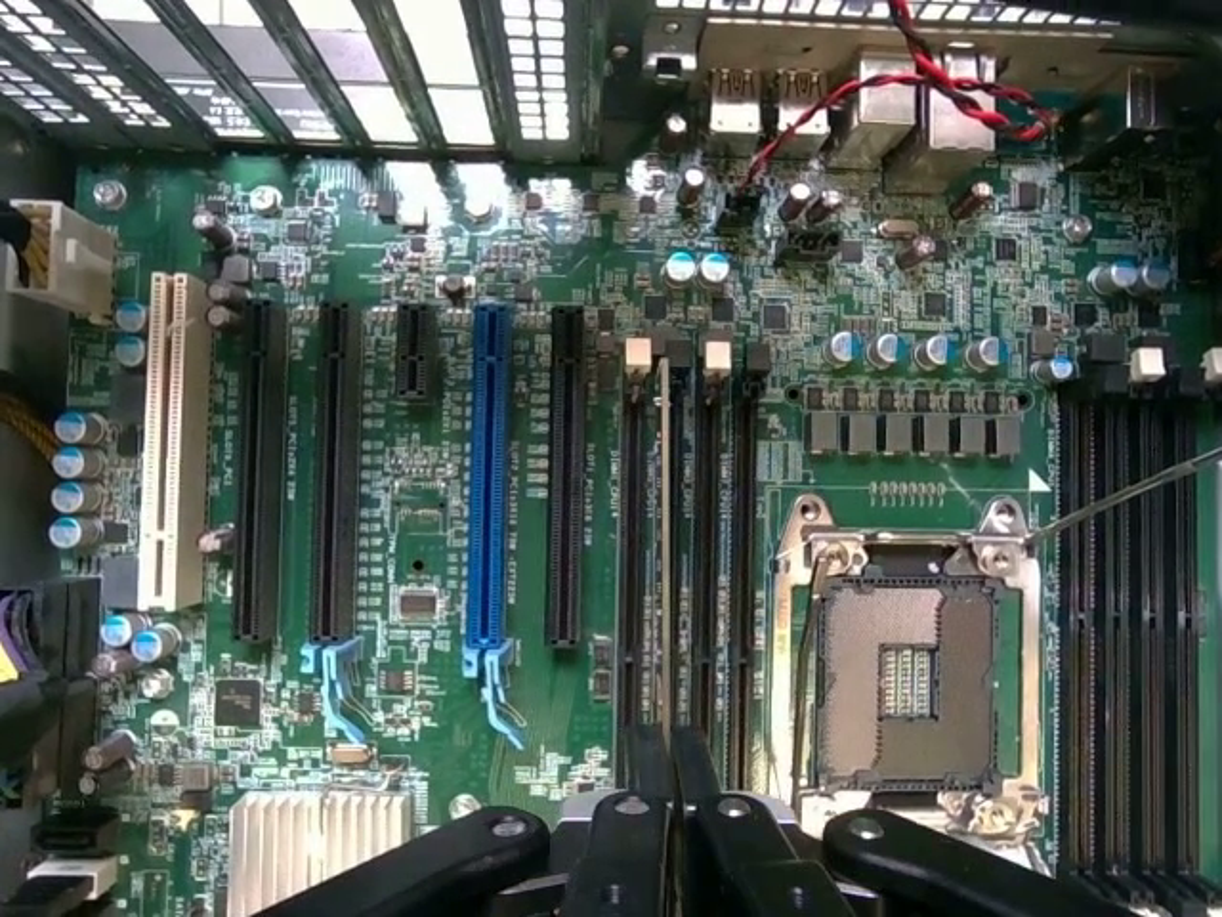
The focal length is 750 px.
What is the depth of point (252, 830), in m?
0.191
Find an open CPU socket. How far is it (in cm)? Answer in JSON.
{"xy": [913, 669], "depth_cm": 20.8}
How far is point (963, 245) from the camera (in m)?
0.213
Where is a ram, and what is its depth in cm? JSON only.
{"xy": [665, 554], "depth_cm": 20.3}
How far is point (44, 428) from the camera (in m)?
0.196
